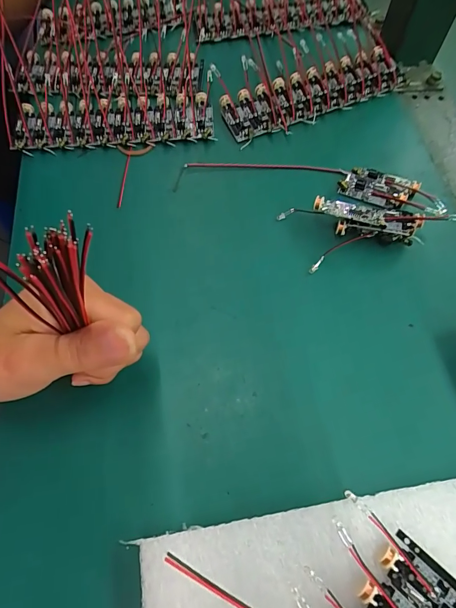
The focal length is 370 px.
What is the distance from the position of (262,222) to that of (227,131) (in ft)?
0.301

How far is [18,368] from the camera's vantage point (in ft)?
0.484

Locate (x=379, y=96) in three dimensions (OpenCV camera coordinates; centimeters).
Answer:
(12.6, -17.2, 30.4)

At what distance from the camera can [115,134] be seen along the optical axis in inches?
11.11

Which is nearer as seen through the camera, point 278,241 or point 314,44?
point 278,241

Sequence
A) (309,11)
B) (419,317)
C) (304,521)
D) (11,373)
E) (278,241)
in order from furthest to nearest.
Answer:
(309,11), (278,241), (419,317), (304,521), (11,373)

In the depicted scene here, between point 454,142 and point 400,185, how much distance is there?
79mm

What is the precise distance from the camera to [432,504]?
17.0cm

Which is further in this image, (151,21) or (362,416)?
(151,21)

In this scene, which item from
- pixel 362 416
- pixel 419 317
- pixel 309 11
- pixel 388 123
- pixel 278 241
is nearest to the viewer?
pixel 362 416

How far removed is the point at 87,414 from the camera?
0.196m

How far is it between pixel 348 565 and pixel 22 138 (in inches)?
13.68

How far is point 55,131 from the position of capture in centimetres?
28.5

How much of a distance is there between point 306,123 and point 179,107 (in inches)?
4.04

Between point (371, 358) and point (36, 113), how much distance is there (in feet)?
1.021

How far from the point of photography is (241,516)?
0.563 feet

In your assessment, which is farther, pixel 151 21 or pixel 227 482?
pixel 151 21

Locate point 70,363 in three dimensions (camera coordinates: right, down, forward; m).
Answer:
(-0.063, 0.024, 0.148)

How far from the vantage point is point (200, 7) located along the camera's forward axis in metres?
0.348

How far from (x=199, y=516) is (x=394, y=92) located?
13.51 inches

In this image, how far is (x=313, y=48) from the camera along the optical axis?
31.1 cm

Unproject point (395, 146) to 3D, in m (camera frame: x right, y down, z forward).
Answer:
(0.130, -0.122, 0.285)

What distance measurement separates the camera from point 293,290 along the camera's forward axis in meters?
0.233
